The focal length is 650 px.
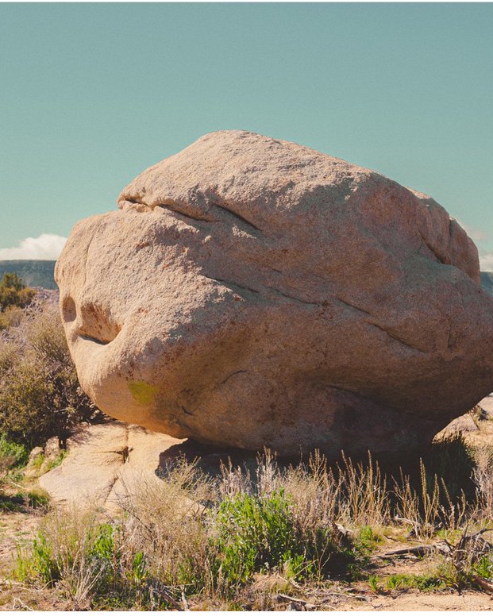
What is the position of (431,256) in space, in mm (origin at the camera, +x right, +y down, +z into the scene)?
(2207, -613, 7673)

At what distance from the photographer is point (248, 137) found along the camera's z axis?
25.9ft

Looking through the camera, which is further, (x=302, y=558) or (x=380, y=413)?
(x=380, y=413)

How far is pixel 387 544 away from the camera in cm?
573

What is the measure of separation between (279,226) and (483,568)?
387 centimetres

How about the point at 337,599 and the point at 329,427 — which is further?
the point at 329,427

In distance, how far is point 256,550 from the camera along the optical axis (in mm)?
5285

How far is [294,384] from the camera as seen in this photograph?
729 centimetres

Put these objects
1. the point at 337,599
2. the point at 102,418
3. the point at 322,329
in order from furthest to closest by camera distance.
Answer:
1. the point at 102,418
2. the point at 322,329
3. the point at 337,599

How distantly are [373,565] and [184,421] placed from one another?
9.96 ft

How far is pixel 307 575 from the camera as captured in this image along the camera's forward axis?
507 centimetres

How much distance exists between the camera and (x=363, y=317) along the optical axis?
6953 mm

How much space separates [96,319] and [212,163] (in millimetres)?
2366

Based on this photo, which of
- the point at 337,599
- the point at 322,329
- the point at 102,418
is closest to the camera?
the point at 337,599

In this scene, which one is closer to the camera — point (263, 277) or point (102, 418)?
point (263, 277)

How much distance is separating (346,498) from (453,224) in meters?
3.98

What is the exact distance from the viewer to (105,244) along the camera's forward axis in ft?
26.8

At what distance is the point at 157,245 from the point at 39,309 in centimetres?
699

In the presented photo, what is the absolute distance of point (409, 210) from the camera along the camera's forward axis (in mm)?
7490

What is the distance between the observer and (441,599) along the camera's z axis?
463 centimetres

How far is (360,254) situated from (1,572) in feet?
14.6

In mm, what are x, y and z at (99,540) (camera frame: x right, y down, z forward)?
(-1147, 1829, 5255)

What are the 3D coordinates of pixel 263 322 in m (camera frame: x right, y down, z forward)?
(0.18, 0.15, 6.93)
